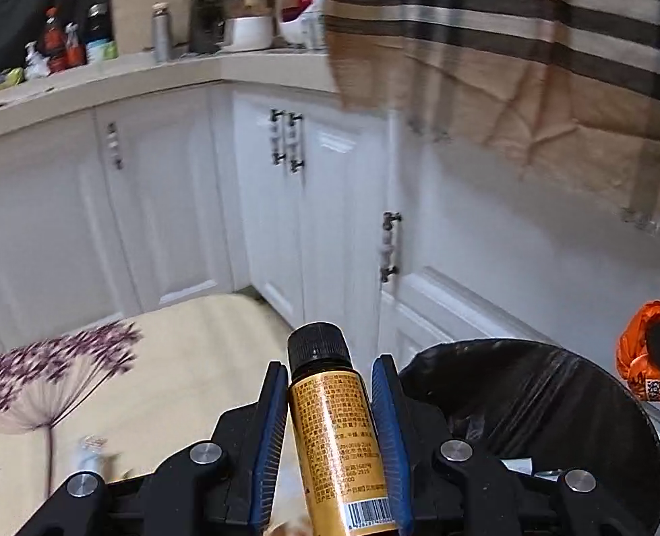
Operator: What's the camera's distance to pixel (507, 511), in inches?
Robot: 2.3 in
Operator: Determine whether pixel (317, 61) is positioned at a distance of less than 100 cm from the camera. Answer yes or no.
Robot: yes
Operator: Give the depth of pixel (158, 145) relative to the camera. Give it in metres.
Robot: 0.931 m
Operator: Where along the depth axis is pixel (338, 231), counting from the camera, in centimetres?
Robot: 76.5 cm
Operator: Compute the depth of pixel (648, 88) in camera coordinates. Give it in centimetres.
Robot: 22.3 cm
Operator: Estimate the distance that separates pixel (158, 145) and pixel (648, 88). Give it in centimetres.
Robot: 98.5 cm
